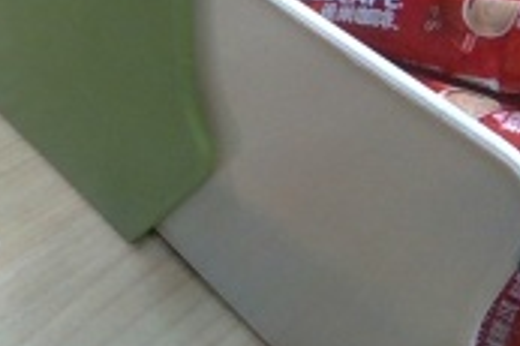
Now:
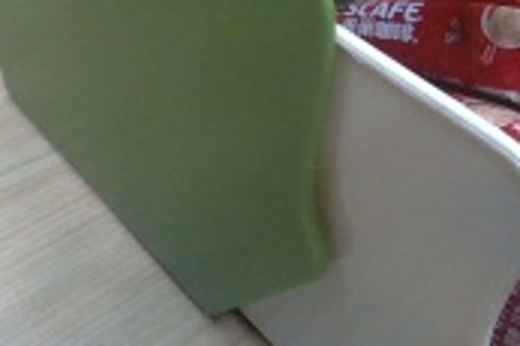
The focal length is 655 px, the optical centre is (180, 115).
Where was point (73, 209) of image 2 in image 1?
[5, 155]
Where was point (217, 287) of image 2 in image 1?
[133, 209]
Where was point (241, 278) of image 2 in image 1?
[150, 193]
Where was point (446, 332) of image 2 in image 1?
[315, 210]
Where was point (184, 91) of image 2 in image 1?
[81, 13]
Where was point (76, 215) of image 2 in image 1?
[8, 160]
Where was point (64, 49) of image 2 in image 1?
out of view
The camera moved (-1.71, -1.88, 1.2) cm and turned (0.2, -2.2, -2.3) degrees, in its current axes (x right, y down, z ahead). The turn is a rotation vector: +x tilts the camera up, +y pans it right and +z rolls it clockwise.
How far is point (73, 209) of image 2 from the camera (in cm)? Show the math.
Match in image 1: (5, 155)
Lens distortion: small
Corrected for the turn = (5, 155) rotated by (-0.2, 2.2, 2.3) degrees = (30, 150)
Disparity in y = 150 - 209 = -59 px
Pixels from centre = 150 - 115 = 35 px
Depth = (focal length * move down - pixels from centre * move ahead) / disparity = (655 * (-1.88) - 35 * 1.2) / (-59) = (-1231.4 - 42) / (-59) = -1273.4 / (-59) = 21.6 cm
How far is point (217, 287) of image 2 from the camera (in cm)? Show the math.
Match in image 1: (133, 209)
Lens distortion: small
Corrected for the turn = (133, 209) rotated by (-0.2, 2.2, 2.3) degrees = (154, 210)
Disparity in y = 210 - 287 = -77 px
Pixels from centre = 210 - 115 = 95 px
Depth = (focal length * move down - pixels from centre * move ahead) / disparity = (655 * (-1.88) - 95 * 1.2) / (-77) = (-1231.4 - 114) / (-77) = -1345.4 / (-77) = 17.5 cm
